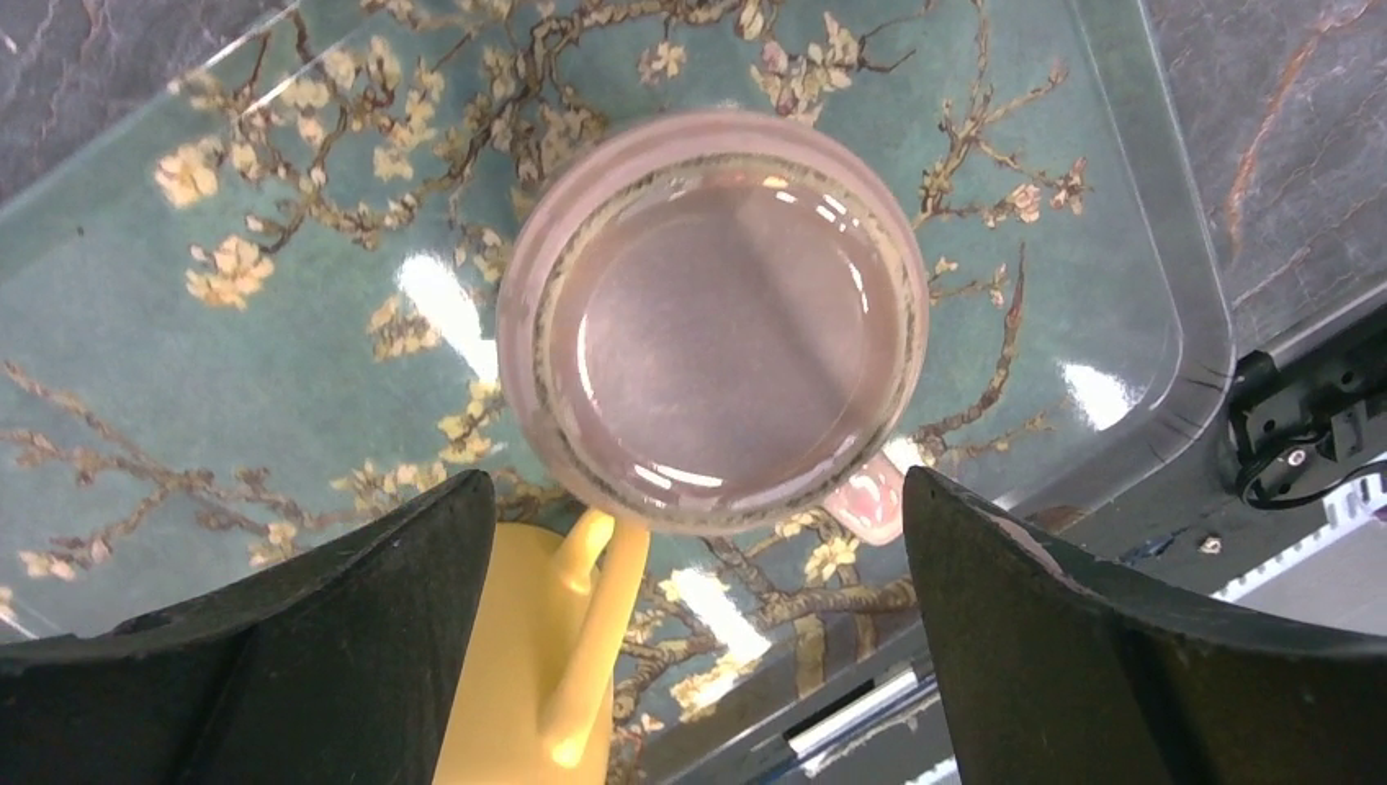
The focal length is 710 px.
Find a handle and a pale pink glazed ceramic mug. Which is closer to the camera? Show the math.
Handle: at (570, 710), depth: about 19.2 cm
Pale pink glazed ceramic mug: at (715, 309), depth: about 12.9 cm
Compare the depths: 12.9 < 19.2
Answer: pale pink glazed ceramic mug
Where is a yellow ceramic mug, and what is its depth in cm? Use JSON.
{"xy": [527, 735], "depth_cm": 18.7}
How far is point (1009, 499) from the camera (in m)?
0.307
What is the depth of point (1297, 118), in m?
0.272
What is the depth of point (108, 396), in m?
0.222
